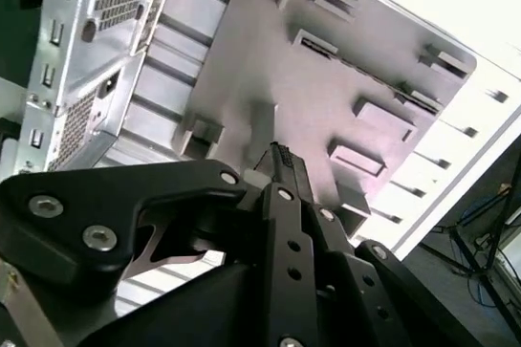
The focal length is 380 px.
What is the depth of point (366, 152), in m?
0.376
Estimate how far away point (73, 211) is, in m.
0.079
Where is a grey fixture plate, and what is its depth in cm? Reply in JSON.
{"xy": [256, 65], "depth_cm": 33.8}
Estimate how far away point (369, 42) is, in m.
0.322
